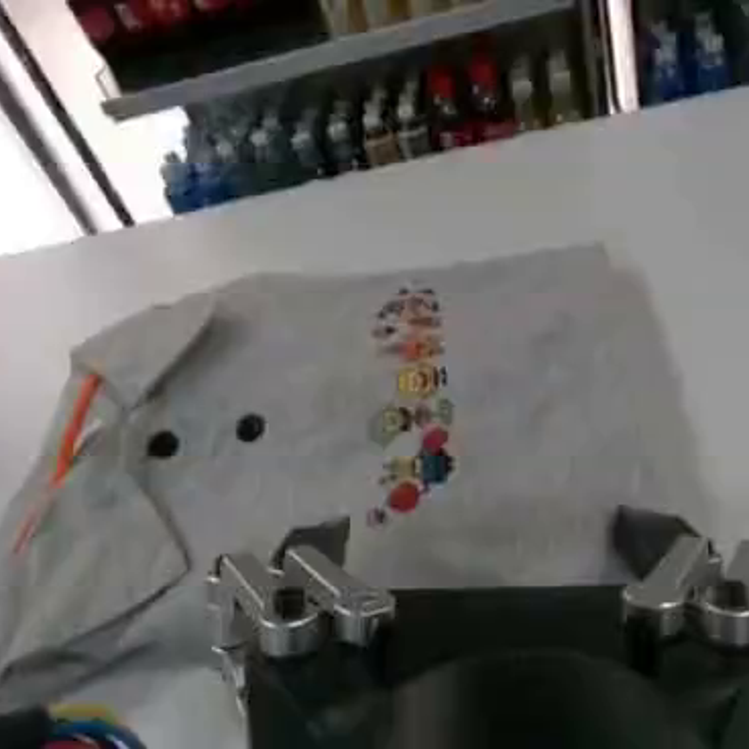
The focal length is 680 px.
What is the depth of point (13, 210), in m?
2.15
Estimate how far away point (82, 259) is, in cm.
55.0
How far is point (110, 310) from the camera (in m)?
0.47
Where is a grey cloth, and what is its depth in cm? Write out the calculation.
Pixel: (271, 349)
Edges: (5, 519), (670, 378)
Size in pixels = sqrt((670 - 5)**2 + (519 - 378)**2) = 680 px
Actual size ~ 32.5 cm
Distance = focal length * actual size / size in pixels = 680 * 32.5 / 680 = 32.5 cm
